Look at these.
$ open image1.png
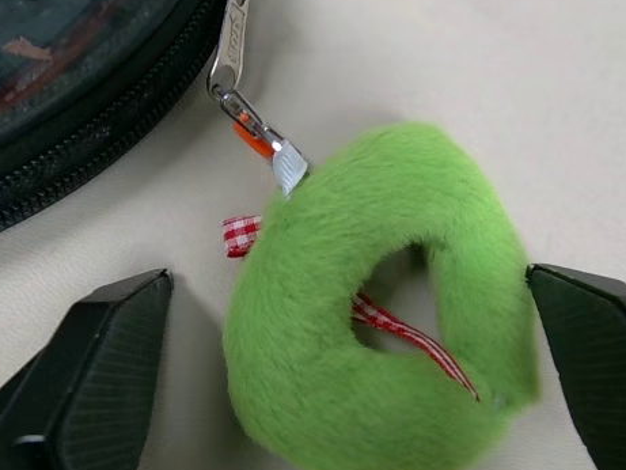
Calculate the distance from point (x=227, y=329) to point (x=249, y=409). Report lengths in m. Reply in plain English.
Point (x=227, y=329) and point (x=249, y=409) sit about 0.014 meters from each other.

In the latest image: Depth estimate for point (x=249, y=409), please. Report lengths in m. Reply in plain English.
As far as I can tell, point (x=249, y=409) is 0.087 meters from the camera.

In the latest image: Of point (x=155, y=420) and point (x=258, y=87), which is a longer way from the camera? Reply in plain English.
Of point (x=155, y=420) and point (x=258, y=87), the one with the larger depth is point (x=258, y=87).

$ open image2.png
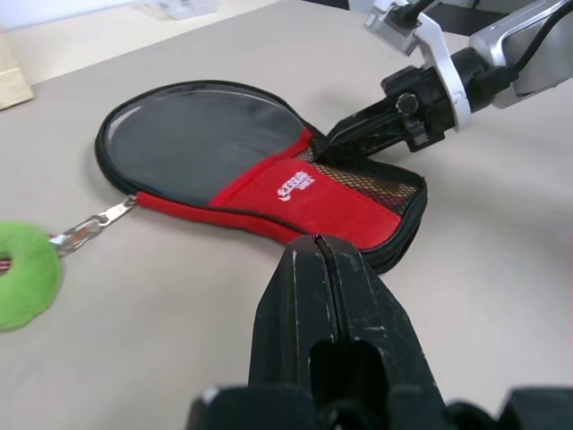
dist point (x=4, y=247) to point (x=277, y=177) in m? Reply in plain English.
The Euclidean distance from point (x=4, y=247) to point (x=277, y=177) measures 0.187 meters.

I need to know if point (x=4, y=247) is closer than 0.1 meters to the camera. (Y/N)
N

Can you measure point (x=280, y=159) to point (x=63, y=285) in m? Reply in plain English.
Between point (x=280, y=159) and point (x=63, y=285), the distance is 0.177 meters.

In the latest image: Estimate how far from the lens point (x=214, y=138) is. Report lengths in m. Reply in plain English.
The depth of point (x=214, y=138) is 0.311 meters.

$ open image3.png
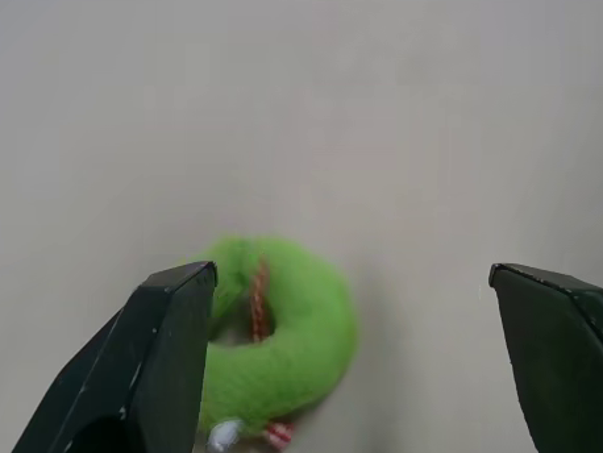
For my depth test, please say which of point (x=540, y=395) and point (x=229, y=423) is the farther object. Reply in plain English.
Looking at point (x=540, y=395) and point (x=229, y=423), the one further back is point (x=229, y=423).

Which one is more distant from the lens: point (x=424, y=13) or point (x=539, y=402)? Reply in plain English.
Of the two, point (x=424, y=13) and point (x=539, y=402), the farther is point (x=424, y=13).

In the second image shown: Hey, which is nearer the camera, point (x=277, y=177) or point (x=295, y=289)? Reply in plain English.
The nearer to the camera, of point (x=277, y=177) and point (x=295, y=289), is point (x=295, y=289).

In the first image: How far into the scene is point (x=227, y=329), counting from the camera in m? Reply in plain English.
Measured from the camera, point (x=227, y=329) is 0.093 meters away.

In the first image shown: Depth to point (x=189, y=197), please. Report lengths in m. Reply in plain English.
Measured from the camera, point (x=189, y=197) is 0.108 meters away.

